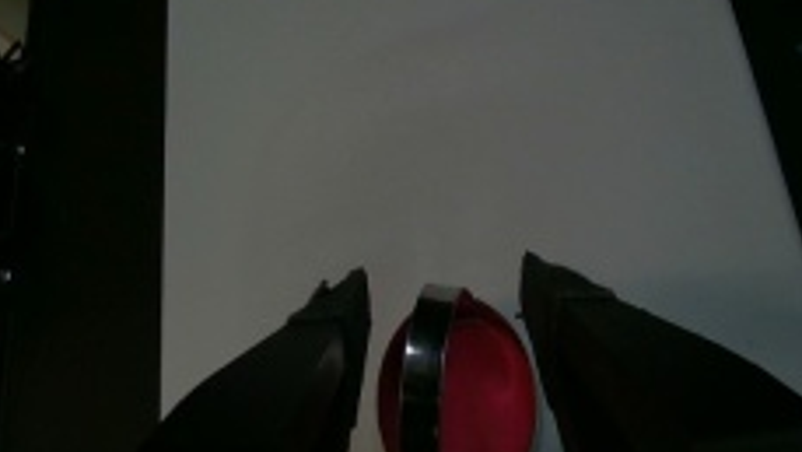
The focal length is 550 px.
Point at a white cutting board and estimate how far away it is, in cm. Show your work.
Location: (450, 36)
Edges: (165, 308), (765, 127)
Size in pixels = √((765 − 165)² + (308 − 127)²) = 627 px
Physical size ≈ 24.9 cm
Distance = focal length × physical size ÷ size in pixels = 550 × 24.9 ÷ 627 = 21.8 cm
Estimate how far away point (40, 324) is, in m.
0.279
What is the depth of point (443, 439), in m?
0.165
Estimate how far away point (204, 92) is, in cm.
27.2
